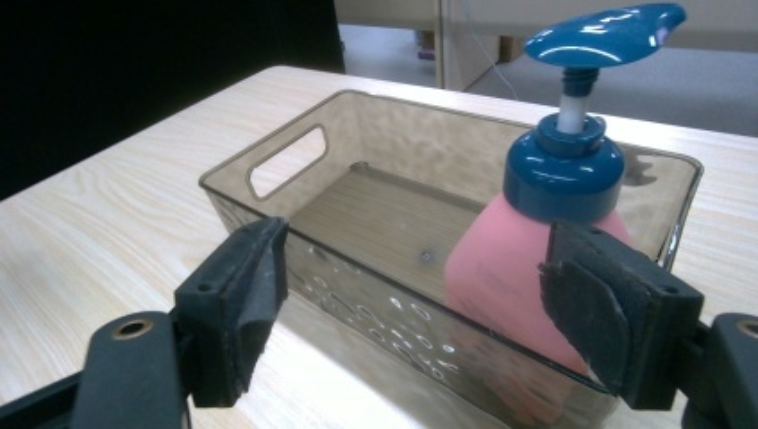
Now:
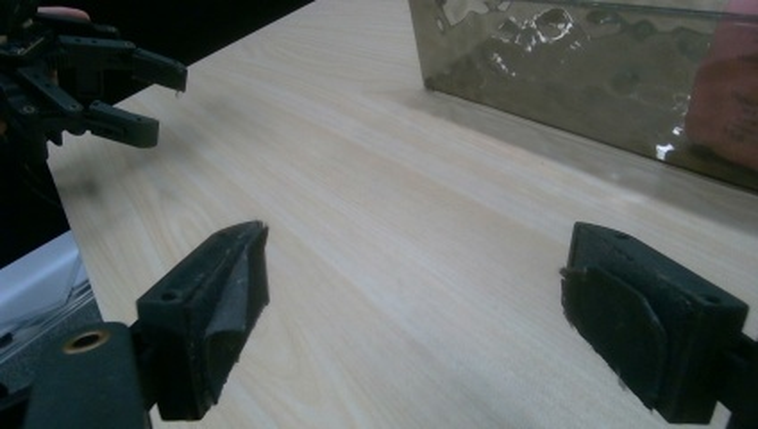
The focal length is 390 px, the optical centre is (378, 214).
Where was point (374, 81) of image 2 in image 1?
[197, 242]
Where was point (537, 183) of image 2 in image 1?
[322, 401]
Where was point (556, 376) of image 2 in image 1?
out of view
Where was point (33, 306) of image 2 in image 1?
out of view
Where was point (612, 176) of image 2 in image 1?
[390, 390]
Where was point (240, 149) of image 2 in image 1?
[27, 341]
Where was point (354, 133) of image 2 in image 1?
hidden
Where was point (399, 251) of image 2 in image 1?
out of view
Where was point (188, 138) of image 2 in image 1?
out of view
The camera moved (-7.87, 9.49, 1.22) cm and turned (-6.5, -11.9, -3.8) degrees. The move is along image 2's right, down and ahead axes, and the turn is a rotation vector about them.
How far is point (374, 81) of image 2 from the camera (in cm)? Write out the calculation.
In image 1: (197, 242)
Lens distortion: small
Without the rotation = (197, 242) rotated by (6.5, 11.9, 3.8) degrees = (288, 189)
Shift in y = 189 - 81 = 108 px
Pixels from centre = 189 - 214 = -25 px
Depth = (focal length * move down - pixels from centre * move ahead) / shift = (390 * 9.49 - (-25) * 1.22) / 108 = (3701.1 - (-30.5)) / 108 = 3731.6 / 108 = 34.6 cm
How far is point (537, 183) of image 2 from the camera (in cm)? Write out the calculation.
In image 1: (322, 401)
Lens distortion: small
Without the rotation = (322, 401) rotated by (6.5, 11.9, 3.8) degrees = (394, 346)
Shift in y = 346 - 183 = 163 px
Pixels from centre = 346 - 214 = 132 px
Depth = (focal length * move down - pixels from centre * move ahead) / shift = (390 * 9.49 - 132 * 1.22) / 163 = (3701.1 - 161.04) / 163 = 3540.06 / 163 = 21.7 cm
